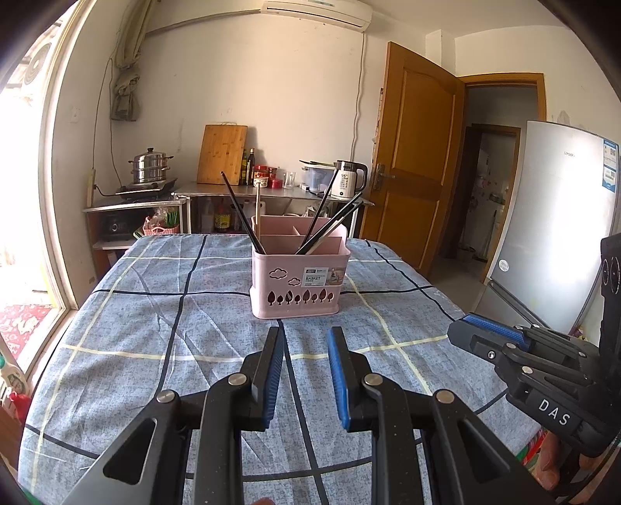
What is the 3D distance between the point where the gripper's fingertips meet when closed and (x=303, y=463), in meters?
0.154

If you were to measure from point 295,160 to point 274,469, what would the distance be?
69.55 inches

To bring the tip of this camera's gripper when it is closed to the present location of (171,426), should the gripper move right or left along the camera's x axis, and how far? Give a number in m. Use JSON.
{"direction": "left", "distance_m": 0.041}

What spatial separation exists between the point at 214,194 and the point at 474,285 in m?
2.800

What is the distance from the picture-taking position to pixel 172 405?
0.197 feet

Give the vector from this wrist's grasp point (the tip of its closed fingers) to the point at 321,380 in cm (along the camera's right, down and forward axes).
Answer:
(1.7, 9.9, 14.3)

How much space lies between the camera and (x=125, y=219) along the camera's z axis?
116.4cm

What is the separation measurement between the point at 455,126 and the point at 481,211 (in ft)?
7.146

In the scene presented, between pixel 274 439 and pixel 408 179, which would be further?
pixel 408 179

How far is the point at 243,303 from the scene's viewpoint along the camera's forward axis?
1.298 feet

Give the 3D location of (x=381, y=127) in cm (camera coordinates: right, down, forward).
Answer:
(47.9, -93.7, 129.6)

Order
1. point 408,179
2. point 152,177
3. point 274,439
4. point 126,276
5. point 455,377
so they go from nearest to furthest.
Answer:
point 274,439, point 455,377, point 126,276, point 152,177, point 408,179

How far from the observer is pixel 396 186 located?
4.960 feet

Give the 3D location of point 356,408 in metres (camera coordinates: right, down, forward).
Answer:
(0.016, 0.045, 0.068)

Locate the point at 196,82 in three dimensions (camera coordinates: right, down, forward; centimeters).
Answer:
(-79.0, -135.5, 115.8)

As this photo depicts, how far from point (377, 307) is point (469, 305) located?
2.065 meters

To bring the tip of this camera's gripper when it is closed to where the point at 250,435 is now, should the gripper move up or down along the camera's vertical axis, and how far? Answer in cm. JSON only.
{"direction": "down", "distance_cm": 12.9}

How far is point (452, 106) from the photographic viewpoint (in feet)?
4.175

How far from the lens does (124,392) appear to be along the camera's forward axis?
0.193 metres

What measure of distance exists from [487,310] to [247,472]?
3.680 feet

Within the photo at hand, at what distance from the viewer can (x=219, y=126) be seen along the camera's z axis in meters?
1.352

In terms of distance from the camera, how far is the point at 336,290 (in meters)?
0.391

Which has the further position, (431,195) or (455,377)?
(431,195)

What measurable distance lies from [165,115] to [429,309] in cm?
190.3

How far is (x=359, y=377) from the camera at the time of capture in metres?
0.082

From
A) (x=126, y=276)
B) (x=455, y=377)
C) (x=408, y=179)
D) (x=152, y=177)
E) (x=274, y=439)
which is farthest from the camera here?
(x=408, y=179)

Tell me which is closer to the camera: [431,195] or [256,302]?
[256,302]
